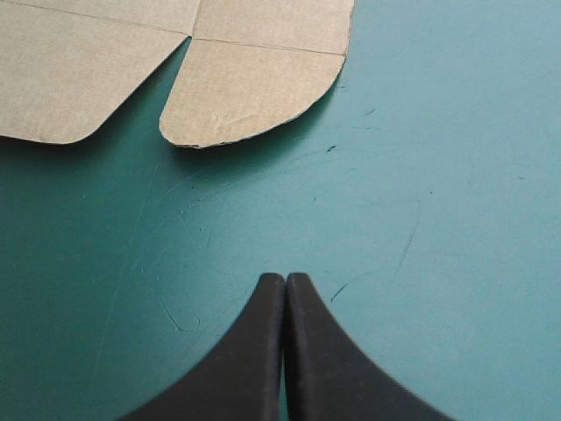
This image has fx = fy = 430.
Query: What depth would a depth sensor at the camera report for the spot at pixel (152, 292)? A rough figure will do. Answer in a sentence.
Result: That's 212 millimetres.
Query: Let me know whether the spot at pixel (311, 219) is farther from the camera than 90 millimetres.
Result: yes
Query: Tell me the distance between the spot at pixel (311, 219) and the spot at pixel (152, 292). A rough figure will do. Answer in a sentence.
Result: The distance is about 86 millimetres.
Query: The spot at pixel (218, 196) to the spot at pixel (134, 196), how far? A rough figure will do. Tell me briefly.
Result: Roughly 45 millimetres in a straight line.
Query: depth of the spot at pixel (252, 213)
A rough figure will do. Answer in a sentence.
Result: It's roughly 222 millimetres from the lens.
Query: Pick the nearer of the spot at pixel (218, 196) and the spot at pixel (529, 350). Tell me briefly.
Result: The spot at pixel (529, 350), it seems.
